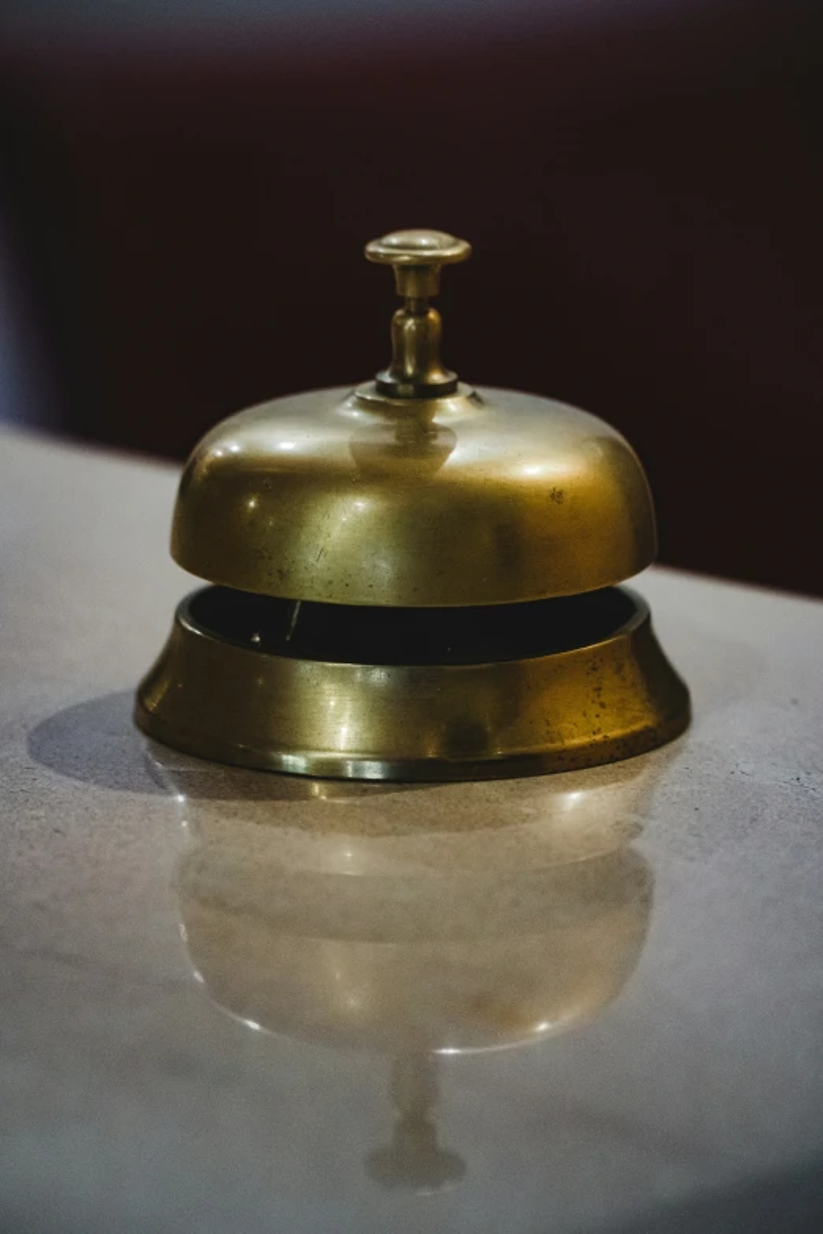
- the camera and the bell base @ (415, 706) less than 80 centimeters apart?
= Yes
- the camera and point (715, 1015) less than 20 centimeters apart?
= No
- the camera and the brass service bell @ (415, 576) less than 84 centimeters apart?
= Yes
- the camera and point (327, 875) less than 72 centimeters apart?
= Yes
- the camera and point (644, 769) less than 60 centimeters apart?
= Yes
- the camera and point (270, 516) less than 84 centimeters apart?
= Yes
